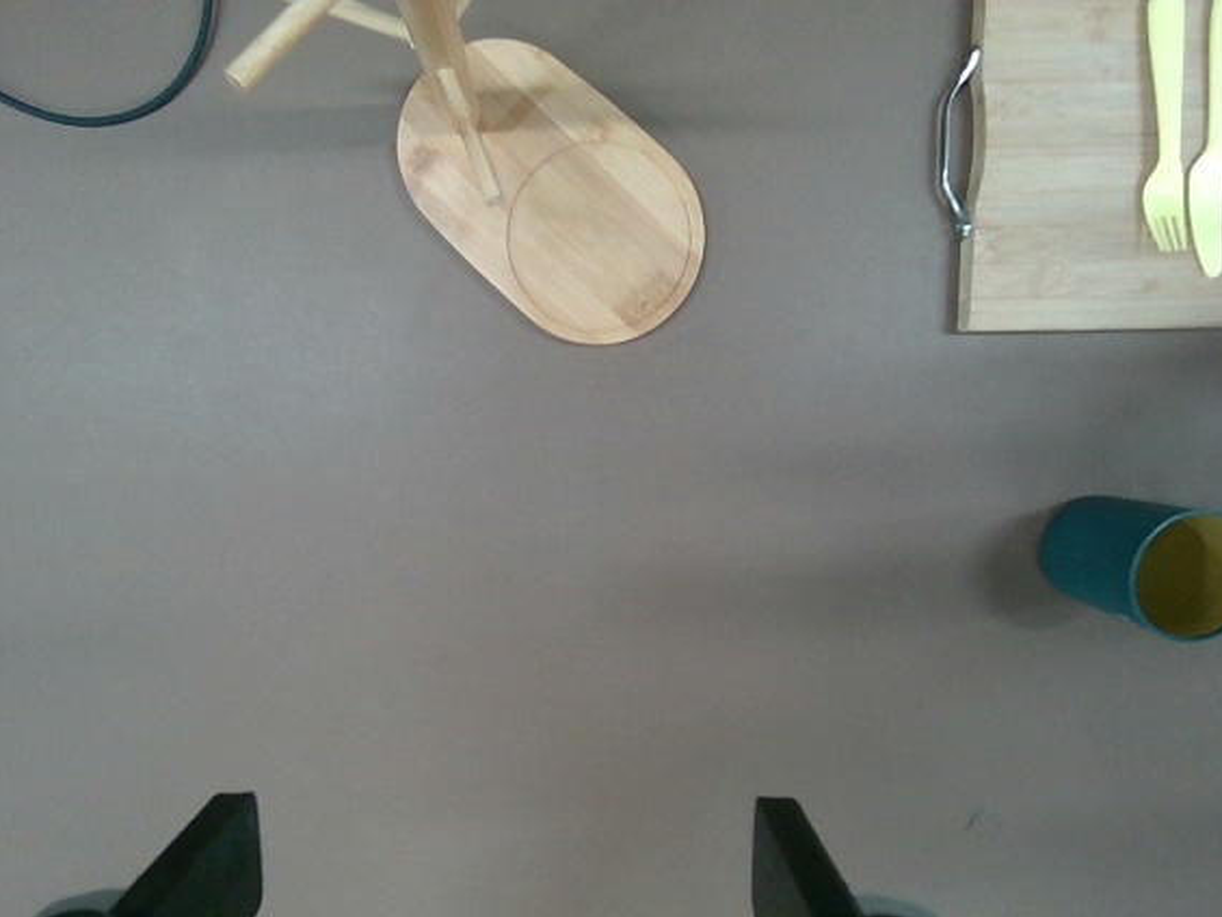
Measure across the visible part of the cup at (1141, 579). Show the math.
Actual size ≈ 7.6 cm
Endpoints: (1136, 621), (1151, 503)
Size in pixels = √((1151 - 1136)² + (621 - 503)²) = 119 px
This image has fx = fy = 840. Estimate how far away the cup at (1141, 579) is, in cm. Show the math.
Depth = focal length × actual size / size in pixels = 840 × 7.6 / 119 = 53.6 cm
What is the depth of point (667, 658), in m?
0.60
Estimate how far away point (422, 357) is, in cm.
56.6
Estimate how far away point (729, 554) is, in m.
0.59
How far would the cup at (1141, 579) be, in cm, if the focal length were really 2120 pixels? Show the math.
Depth = focal length × actual size / size in pixels = 2120 × 7.6 / 119 = 135.4 cm
